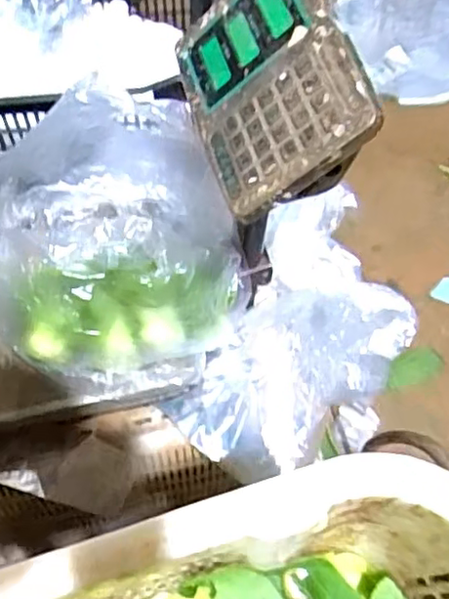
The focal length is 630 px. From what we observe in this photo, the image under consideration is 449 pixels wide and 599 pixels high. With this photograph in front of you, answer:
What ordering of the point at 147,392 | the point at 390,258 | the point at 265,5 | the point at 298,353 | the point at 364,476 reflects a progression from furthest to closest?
the point at 390,258 > the point at 298,353 > the point at 147,392 > the point at 265,5 > the point at 364,476

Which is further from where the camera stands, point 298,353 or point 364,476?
point 298,353

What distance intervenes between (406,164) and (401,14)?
2.597 feet

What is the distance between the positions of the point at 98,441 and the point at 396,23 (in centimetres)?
199.5

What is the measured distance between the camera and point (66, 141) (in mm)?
839

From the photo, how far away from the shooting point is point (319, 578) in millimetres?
463

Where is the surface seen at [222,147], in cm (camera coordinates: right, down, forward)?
(-0.6, -14.3, 62.1)

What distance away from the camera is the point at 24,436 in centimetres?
81.4

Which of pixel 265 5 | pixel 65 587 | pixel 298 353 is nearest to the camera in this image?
pixel 65 587

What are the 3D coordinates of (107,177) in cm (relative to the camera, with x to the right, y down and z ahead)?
(-16.2, -16.4, 86.2)

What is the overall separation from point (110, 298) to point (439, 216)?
1.200 meters

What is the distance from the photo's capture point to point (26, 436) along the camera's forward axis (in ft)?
2.669

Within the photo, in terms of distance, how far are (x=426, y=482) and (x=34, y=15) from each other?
1.159 metres

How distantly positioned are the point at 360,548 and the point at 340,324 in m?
0.362

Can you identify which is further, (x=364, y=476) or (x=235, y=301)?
(x=235, y=301)

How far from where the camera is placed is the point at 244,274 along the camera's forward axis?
843 mm

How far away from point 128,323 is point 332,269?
401mm

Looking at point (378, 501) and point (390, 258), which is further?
point (390, 258)

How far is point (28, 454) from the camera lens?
0.795 metres

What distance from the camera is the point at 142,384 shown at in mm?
755

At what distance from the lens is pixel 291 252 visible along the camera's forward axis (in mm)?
942

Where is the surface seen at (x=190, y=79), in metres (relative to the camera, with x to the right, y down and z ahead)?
(-0.040, -0.234, 0.701)

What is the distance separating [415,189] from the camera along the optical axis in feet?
5.645
